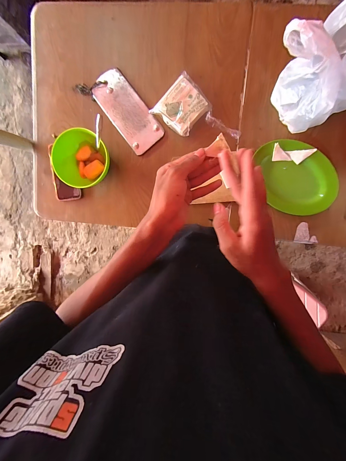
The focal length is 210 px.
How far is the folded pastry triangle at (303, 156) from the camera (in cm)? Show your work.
Endpoints: (286, 153), (317, 150)
True span ≈ 8.3 cm
Span in the image = √((317 - 286)² + (153 - 150)²) = 31 px
Depth = focal length · true span / span in the image = 210 · 8.3 / 31 = 56.2 cm
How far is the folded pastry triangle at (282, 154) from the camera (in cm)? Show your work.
Endpoints: (271, 159), (291, 159)
True span ≈ 5.3 cm
Span in the image = 291 - 271 = 20 px
Depth = focal length · true span / span in the image = 210 · 5.3 / 20 = 55.6 cm
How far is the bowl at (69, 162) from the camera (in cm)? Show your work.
Endpoints: (79, 127), (79, 189)
True span ≈ 17.3 cm
Span in the image = 189 - 127 = 62 px
Depth = focal length · true span / span in the image = 210 · 17.3 / 62 = 58.6 cm
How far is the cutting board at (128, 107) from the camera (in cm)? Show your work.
Endpoints: (99, 76), (152, 145)
True span ≈ 25.0 cm
Span in the image = √((152 - 99)² + (145 - 76)²) = 87 px
Depth = focal length · true span / span in the image = 210 · 25.0 / 87 = 60.3 cm
